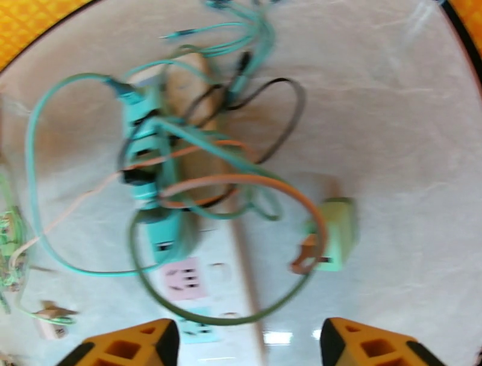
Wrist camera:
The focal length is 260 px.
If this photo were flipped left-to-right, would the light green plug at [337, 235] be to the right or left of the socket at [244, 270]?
left

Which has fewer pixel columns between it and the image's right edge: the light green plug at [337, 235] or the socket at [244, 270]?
the light green plug

